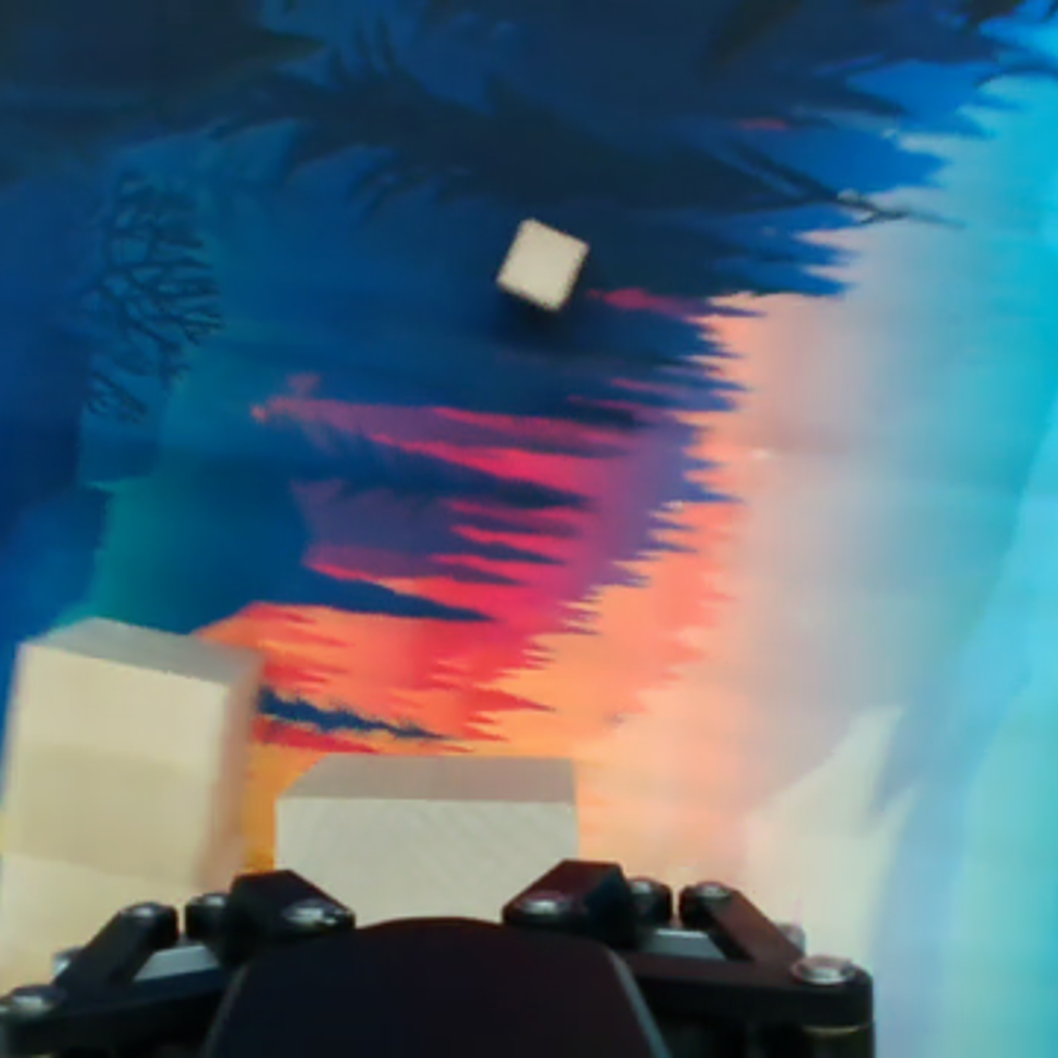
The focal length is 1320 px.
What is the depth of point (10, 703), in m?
0.445
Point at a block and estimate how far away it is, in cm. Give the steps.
Location: (548, 254)
Edges: (527, 301), (557, 231)
Apparent size = sqrt((557 - 527)^2 + (301 - 231)^2) = 76 px
Actual size ≈ 2.3 cm
Depth = focal length * actual size / apparent size = 1320 * 2.3 / 76 = 39.9 cm
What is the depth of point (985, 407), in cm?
42.1
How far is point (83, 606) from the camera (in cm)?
44.1
